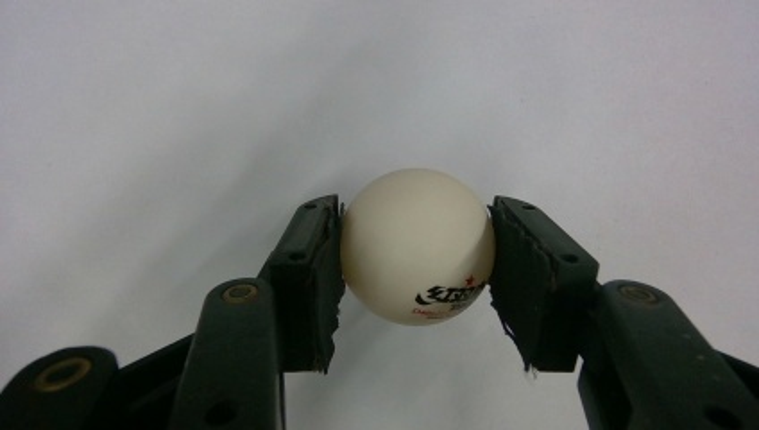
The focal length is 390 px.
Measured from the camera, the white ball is 7.7 cm away.
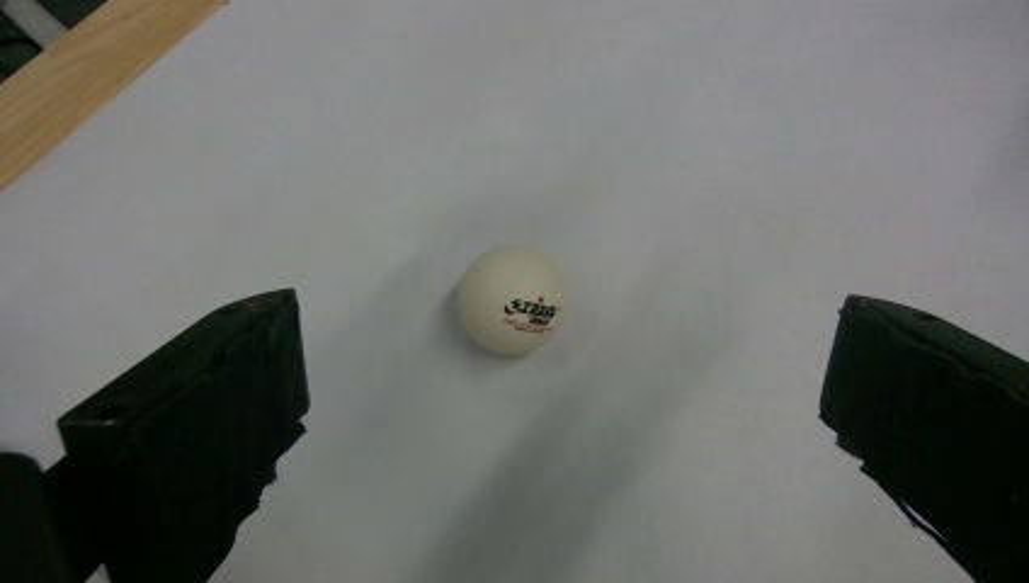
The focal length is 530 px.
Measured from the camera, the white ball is 17.8 cm away.
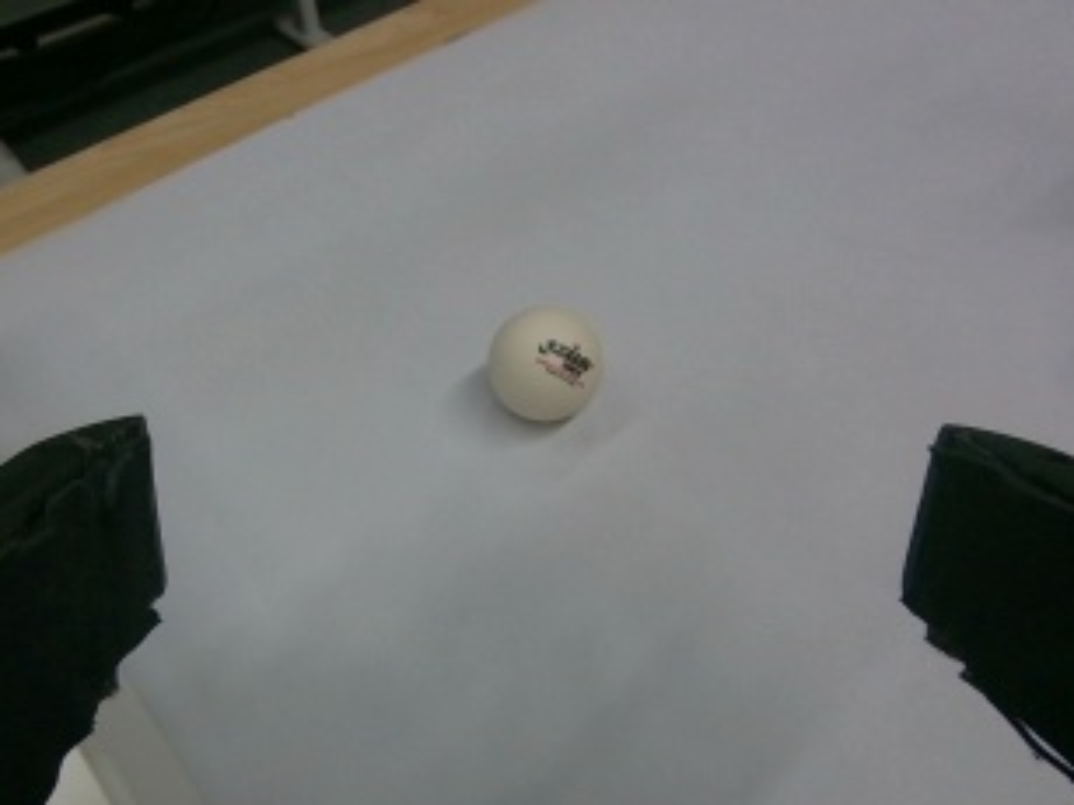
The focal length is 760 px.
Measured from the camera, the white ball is 25.0 cm away.
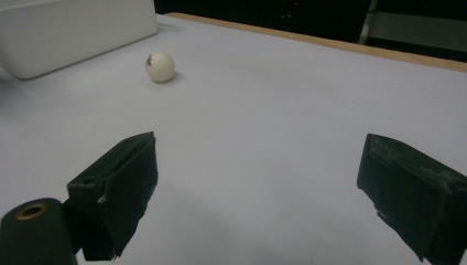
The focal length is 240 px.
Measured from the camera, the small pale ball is 31.5 cm away.
